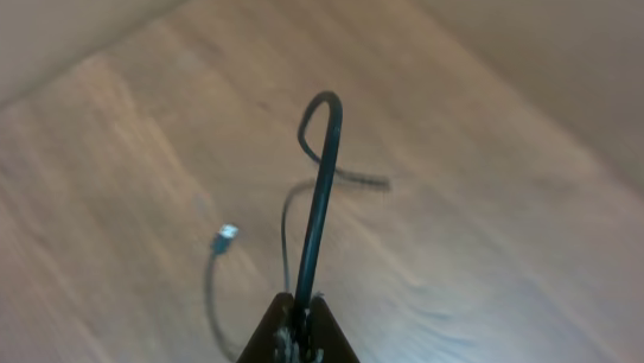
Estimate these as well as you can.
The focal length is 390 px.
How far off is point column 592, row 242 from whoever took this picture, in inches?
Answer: 16.3 in
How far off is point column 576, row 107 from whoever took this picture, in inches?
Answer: 17.6 in
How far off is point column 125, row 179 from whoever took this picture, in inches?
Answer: 16.8 in
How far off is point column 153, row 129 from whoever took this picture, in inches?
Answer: 17.7 in
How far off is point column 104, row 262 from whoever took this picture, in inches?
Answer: 15.4 in
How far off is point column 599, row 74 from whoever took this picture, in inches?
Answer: 16.2 in
